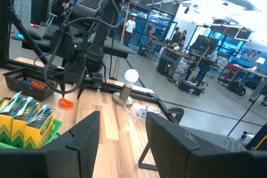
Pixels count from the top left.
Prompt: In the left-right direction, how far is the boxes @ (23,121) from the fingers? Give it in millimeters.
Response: 172 millimeters left

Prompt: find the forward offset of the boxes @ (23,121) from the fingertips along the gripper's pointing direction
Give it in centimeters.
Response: about 15.7 centimeters

